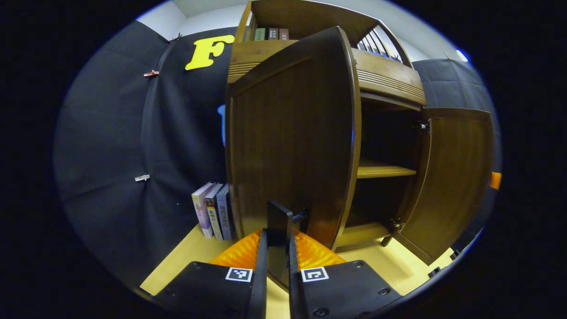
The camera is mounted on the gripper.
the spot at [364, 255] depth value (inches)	15.7
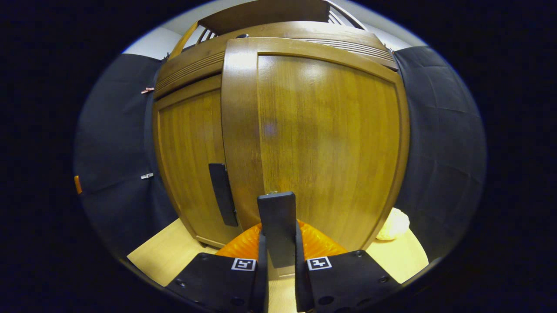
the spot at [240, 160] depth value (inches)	5.3
